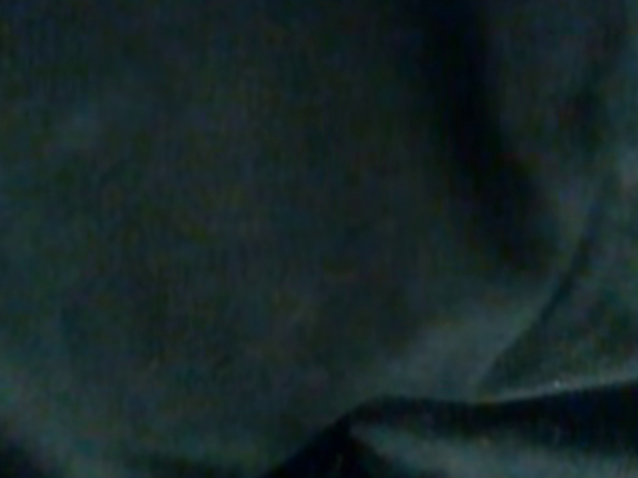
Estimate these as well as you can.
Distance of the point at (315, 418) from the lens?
9.1 cm
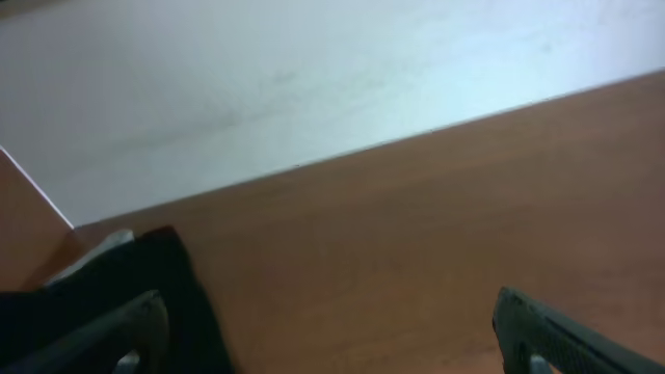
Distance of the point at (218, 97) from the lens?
57.4 cm
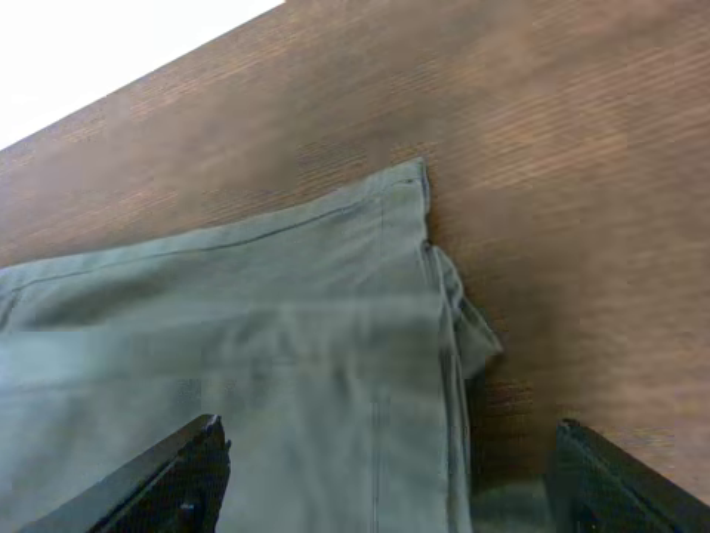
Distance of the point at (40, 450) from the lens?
24.4 cm
